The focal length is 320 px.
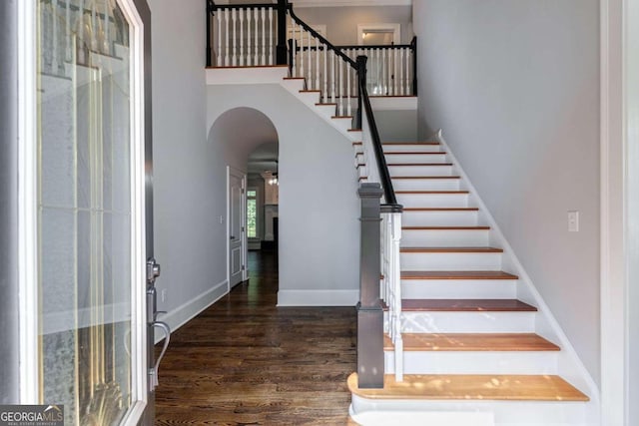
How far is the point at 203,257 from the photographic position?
3.94 meters

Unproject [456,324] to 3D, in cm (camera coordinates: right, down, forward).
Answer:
(94, 77, 216)

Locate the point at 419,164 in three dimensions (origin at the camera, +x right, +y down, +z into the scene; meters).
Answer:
(1.21, -0.59, 3.80)

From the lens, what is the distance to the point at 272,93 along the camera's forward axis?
417cm

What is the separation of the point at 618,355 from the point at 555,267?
1.94 ft

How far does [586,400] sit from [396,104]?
447 cm

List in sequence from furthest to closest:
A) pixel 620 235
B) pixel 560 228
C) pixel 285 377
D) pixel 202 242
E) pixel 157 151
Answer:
pixel 202 242 → pixel 157 151 → pixel 285 377 → pixel 560 228 → pixel 620 235

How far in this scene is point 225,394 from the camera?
2.08 meters

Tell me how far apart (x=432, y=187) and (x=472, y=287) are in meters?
1.40

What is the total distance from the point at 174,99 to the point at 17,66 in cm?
304

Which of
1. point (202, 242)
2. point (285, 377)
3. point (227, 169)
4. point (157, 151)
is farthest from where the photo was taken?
point (227, 169)

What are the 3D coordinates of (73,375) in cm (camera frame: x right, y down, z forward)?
(-64, 42, 81)

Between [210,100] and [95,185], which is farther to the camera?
[210,100]

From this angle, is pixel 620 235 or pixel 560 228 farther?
pixel 560 228

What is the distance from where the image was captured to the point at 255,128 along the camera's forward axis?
16.1 ft

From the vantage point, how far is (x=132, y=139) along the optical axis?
1.09 metres

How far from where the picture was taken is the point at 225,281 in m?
4.73

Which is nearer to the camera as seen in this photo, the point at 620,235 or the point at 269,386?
the point at 620,235

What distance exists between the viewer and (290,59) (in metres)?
4.26

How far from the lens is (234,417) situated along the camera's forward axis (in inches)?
73.0

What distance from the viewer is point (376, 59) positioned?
17.2 ft

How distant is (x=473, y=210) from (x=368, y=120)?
1362 mm

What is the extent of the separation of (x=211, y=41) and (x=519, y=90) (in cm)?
380
